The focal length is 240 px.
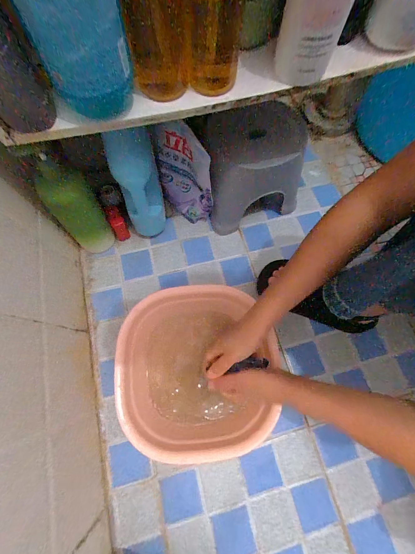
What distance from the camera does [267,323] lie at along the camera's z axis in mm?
526

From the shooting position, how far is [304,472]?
45.1 centimetres

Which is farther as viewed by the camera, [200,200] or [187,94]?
[200,200]

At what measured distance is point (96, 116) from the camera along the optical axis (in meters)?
0.277

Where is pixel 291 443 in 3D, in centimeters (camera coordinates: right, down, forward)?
(16.0, 31.9, 46.4)

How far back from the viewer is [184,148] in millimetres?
475

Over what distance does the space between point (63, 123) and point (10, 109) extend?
47 millimetres

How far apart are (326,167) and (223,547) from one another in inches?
34.80

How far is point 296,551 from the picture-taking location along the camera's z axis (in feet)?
1.348

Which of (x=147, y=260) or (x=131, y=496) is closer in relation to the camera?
(x=131, y=496)

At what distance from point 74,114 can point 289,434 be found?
1.990ft

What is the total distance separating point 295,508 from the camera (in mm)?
430

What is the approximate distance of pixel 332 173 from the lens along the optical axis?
699 millimetres

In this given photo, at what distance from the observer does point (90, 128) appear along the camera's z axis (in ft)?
0.943

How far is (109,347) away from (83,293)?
13.5 centimetres

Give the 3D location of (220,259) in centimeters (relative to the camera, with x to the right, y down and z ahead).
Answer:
(3.1, -4.2, 58.9)

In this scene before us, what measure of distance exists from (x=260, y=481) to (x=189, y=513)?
0.445 feet

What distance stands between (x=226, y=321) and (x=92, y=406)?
1.010 ft

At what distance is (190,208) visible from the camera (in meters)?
0.591

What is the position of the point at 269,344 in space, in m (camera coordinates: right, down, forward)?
(0.135, 0.145, 0.526)

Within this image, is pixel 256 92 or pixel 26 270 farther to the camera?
pixel 26 270
